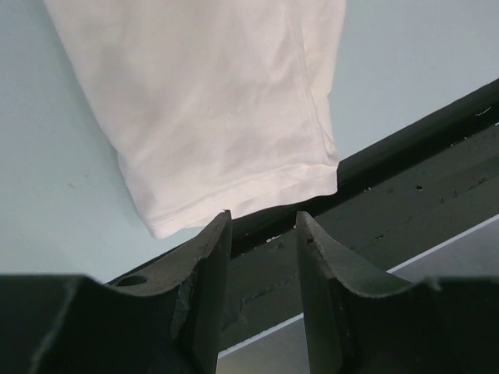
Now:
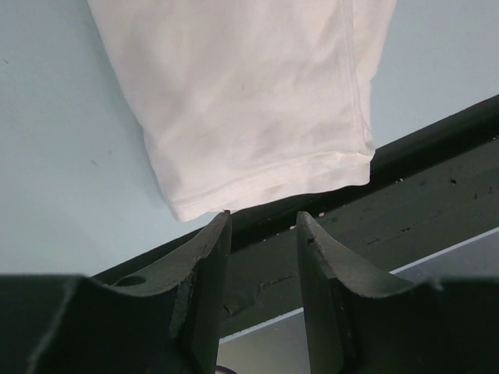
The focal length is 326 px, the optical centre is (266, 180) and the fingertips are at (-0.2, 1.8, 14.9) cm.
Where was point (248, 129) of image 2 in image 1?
[216, 147]
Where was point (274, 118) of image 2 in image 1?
[239, 135]
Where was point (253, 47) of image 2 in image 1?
[214, 72]
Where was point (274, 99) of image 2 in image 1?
[237, 118]
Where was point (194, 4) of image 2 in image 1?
[157, 35]
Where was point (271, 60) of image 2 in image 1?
[232, 82]
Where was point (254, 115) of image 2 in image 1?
[220, 134]
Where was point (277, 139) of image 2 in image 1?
[244, 155]
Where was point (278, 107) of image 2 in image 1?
[242, 125]
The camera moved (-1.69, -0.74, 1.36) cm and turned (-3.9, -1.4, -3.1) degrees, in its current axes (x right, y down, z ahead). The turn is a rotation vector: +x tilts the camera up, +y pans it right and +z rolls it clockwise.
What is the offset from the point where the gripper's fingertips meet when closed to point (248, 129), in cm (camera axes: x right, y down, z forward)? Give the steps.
Same point in image 1: (216, 147)
Lens distortion: small
With the camera's turn undone = (216, 147) rotated by (3.9, 1.4, 3.1) degrees = (226, 122)
Parallax in x = 226 - 248 = -22 px
Pixels from centre = 226 - 266 = -40 px
Depth = (focal length * move right - pixels from centre * move ahead) / parallax = (326 * (-1.69) - (-40) * 1.36) / (-22) = (-550.94 - (-54.4)) / (-22) = -496.54 / (-22) = 22.6 cm
Right of the camera = (x - centre x) * depth / focal length = (248 - 266) * 22.6 / 326 = -1.2 cm
Down from the camera = (y - centre y) * depth / focal length = (129 - 180) * 22.6 / 326 = -3.5 cm
Offset = (right, down, depth) - fingertips = (-1.2, -3.5, 22.6) - (-0.2, 1.8, 14.9) = (-1.0, -5.3, 7.7) cm
Would the fingertips close on that exact spot? no
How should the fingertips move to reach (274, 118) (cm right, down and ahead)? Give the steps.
Same point in image 1: (239, 135)
Lens distortion: small
With the camera's turn undone = (239, 135) rotated by (3.9, 1.4, 3.1) degrees = (250, 111)
Parallax in x = 250 - 274 = -24 px
Pixels from centre = 250 - 266 = -16 px
Depth = (focal length * move right - pixels from centre * move ahead) / parallax = (326 * (-1.69) - (-16) * 1.36) / (-24) = (-550.94 - (-21.76)) / (-24) = -529.18 / (-24) = 22.0 cm
Right of the camera = (x - centre x) * depth / focal length = (274 - 266) * 22.0 / 326 = 0.5 cm
Down from the camera = (y - centre y) * depth / focal length = (118 - 180) * 22.0 / 326 = -4.2 cm
Offset = (right, down, depth) - fingertips = (0.5, -4.2, 22.0) - (-0.2, 1.8, 14.9) = (0.7, -6.0, 7.1) cm
Would the fingertips close on that exact spot? no
